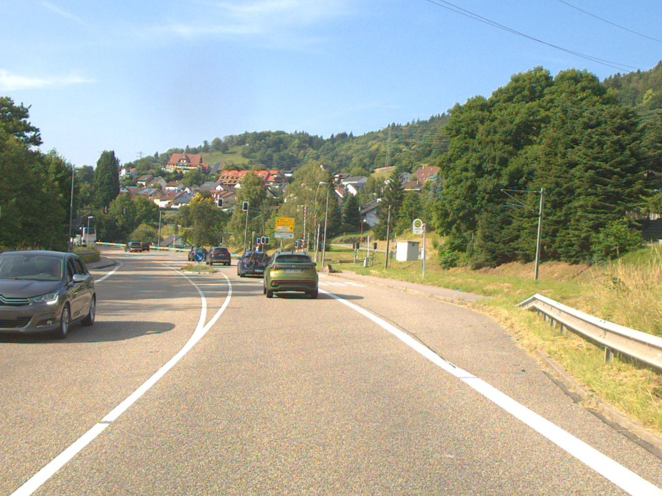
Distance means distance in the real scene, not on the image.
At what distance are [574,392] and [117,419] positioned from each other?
5.02 metres

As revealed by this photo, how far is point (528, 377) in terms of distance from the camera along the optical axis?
10355 millimetres

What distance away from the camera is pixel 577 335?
541 inches

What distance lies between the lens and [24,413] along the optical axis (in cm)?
779

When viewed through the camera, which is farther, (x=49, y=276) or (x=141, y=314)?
(x=141, y=314)

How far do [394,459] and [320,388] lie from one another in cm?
340

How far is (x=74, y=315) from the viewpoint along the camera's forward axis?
48.8ft

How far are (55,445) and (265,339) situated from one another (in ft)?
26.5

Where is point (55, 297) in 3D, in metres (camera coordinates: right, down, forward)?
(-4.98, 0.85, 14.83)

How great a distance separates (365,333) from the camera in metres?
15.8

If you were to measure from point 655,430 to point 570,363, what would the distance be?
371 cm

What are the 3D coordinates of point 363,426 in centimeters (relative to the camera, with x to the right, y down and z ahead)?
(29, 153, 735)

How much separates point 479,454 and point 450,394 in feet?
8.96

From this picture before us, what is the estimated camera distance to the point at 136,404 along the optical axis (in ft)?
27.5

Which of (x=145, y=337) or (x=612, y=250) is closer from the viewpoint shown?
(x=145, y=337)

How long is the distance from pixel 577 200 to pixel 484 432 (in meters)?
65.1

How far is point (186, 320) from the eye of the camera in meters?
18.2

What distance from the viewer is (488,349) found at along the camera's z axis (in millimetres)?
13679

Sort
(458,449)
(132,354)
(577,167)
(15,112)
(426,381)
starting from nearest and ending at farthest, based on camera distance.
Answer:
1. (458,449)
2. (426,381)
3. (132,354)
4. (15,112)
5. (577,167)

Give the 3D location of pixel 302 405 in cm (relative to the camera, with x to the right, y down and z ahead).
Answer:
(-29, 154, 843)

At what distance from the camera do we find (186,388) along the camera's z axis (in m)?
9.33

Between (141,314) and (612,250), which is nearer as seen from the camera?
(141,314)

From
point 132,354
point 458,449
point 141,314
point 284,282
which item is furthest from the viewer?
point 284,282
